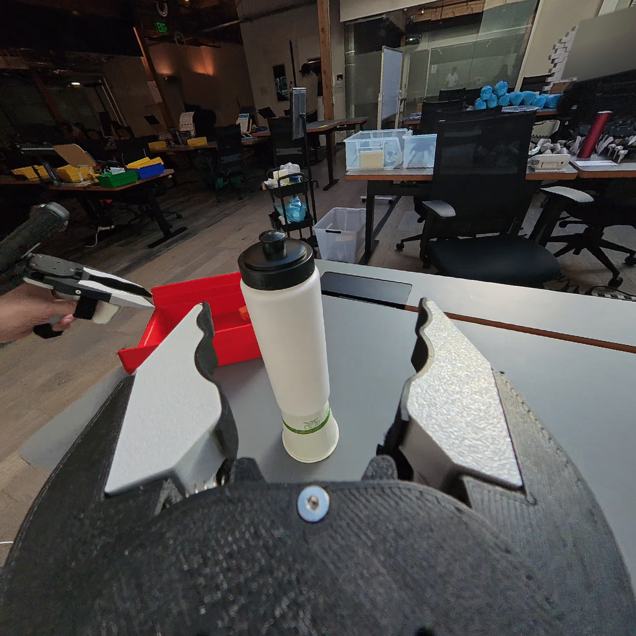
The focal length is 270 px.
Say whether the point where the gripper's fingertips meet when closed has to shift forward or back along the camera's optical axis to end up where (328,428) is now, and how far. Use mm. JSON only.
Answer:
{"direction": "forward", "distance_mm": 224}

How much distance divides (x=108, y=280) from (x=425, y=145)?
5.964ft

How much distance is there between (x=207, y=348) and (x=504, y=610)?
0.314ft

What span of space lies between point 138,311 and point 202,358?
2.399 metres

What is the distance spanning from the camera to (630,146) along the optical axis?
1.380 metres

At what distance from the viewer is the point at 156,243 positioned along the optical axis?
3152mm

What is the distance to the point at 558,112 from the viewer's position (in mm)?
2829

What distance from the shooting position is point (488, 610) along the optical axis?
3.9 cm

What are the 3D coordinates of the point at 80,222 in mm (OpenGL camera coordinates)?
(-3510, 1420, -3951)

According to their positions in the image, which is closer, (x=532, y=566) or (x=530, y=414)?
(x=532, y=566)

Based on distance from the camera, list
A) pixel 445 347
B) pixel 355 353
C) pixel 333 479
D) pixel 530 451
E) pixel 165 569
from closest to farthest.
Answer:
pixel 165 569 < pixel 530 451 < pixel 445 347 < pixel 333 479 < pixel 355 353

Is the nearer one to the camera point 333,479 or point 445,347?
point 445,347

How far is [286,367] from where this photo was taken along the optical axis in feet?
0.901

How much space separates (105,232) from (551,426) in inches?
189.32

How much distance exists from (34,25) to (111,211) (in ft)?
12.544

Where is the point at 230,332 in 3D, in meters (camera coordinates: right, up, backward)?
(-0.160, -0.026, -0.489)

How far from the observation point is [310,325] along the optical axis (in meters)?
0.248

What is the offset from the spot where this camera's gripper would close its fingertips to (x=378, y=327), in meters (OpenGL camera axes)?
(0.137, -0.035, -0.446)

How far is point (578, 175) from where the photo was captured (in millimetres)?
1338

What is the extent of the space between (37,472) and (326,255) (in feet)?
7.168

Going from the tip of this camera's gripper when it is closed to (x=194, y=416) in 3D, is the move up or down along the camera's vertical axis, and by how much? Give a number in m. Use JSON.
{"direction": "down", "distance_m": 0.039}

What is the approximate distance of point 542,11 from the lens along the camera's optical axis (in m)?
4.929

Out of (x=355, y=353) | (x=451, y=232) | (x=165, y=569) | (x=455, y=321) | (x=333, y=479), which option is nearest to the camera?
(x=165, y=569)

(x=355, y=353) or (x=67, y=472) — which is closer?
(x=67, y=472)

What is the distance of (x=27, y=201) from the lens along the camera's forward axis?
12.101ft

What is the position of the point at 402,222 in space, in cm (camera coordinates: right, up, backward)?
(93.9, 105.7, -296.1)

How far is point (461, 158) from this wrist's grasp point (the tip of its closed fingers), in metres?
1.589
